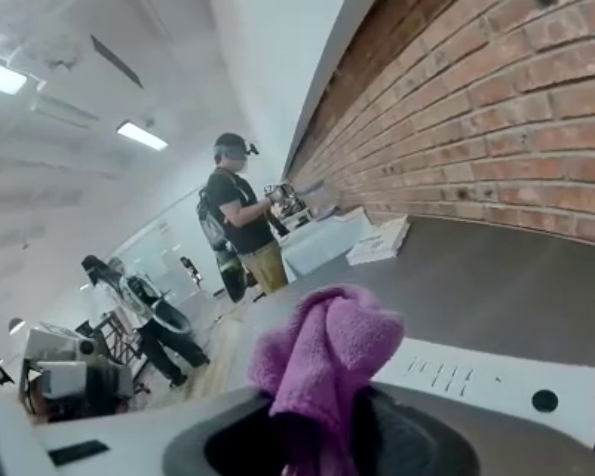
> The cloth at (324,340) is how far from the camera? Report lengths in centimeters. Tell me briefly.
From the viewpoint of this photo, the cloth at (324,340) is 8.7 centimeters away.
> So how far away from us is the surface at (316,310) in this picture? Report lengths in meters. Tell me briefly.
The surface at (316,310) has a depth from the camera of 0.099 meters.
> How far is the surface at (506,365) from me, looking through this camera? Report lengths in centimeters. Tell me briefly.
From the viewpoint of this photo, the surface at (506,365) is 13.2 centimeters away.
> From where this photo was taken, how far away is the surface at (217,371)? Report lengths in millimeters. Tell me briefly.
Seen from the camera, the surface at (217,371) lies at a depth of 1950 millimeters.
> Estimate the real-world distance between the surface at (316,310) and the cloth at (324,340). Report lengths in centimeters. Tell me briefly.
From the surface at (316,310) to the cloth at (324,340) it is 1.6 centimeters.
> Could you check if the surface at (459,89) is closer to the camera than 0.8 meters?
Yes
